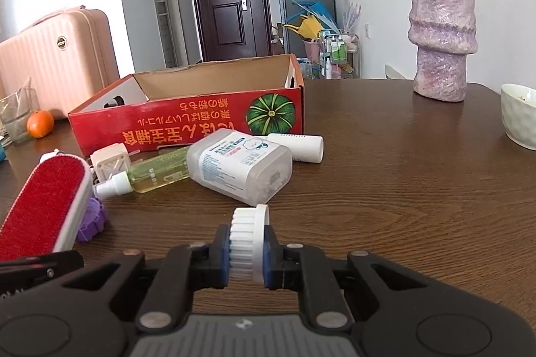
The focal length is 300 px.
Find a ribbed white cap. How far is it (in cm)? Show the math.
Location: (247, 243)
Edges: (245, 280), (250, 207)
Span in the image = √((250 − 245)² + (280 − 207)²) = 73 px
Physical span ≈ 3.2 cm
Depth = focal length × physical span ÷ span in the image = 300 × 3.2 ÷ 73 = 13.2 cm
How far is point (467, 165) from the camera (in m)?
0.28
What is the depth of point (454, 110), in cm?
41.5
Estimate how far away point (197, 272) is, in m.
0.09
